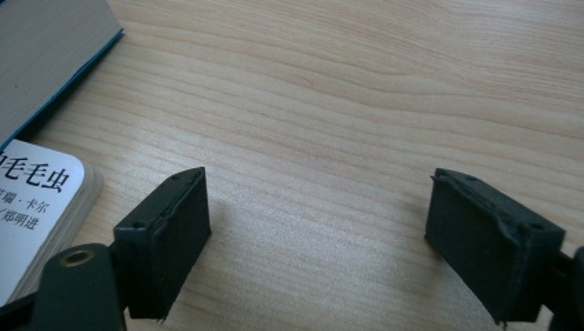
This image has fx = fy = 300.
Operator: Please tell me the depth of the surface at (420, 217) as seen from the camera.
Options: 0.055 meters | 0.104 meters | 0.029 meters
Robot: 0.104 meters
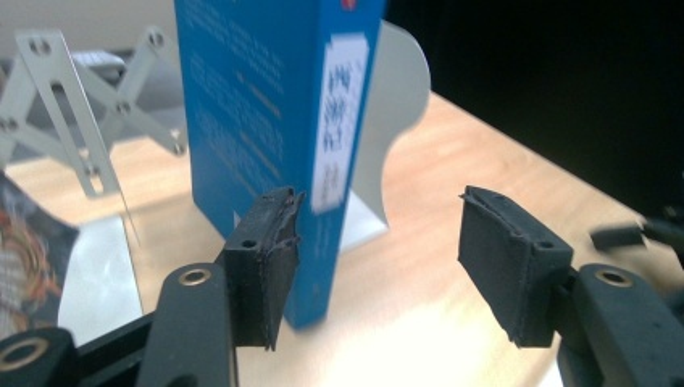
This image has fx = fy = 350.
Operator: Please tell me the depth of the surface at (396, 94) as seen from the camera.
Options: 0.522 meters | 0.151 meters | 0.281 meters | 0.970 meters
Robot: 0.281 meters
